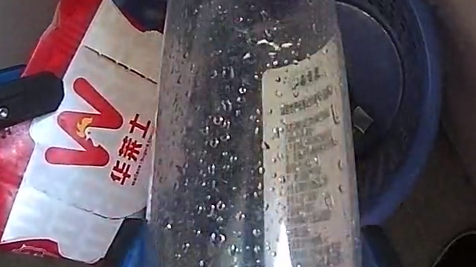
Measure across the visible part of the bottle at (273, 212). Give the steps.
Physical size: about 4.9 cm
Edges: (148, 214), (357, 212)
Size in the image = sqrt((357 - 148)^2 + (214 - 212)^2) = 209 px
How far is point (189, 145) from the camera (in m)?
0.11
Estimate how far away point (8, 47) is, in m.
0.35
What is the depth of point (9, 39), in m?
0.34
